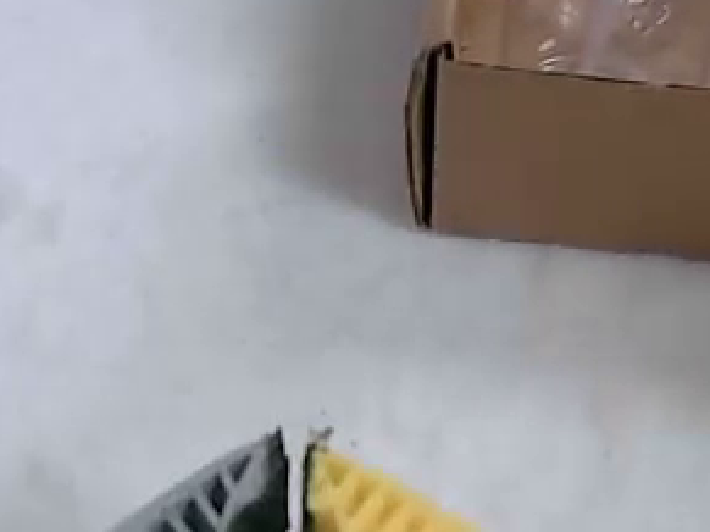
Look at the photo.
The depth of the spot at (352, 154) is 234 millimeters.
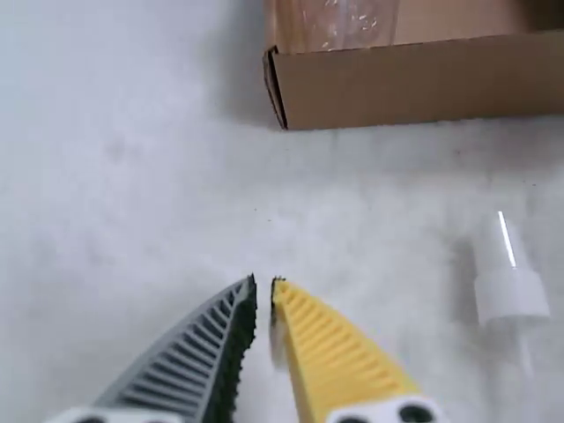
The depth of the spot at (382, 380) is 87 millimeters.
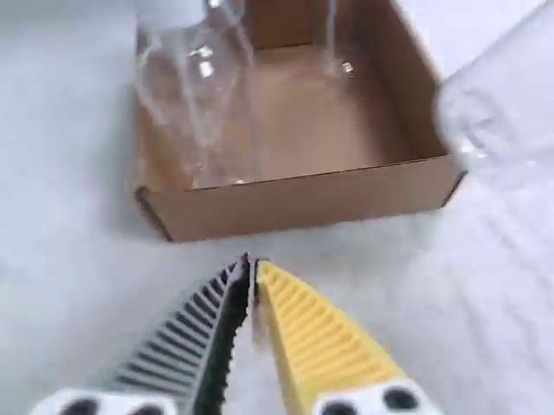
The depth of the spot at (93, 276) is 206 millimeters.
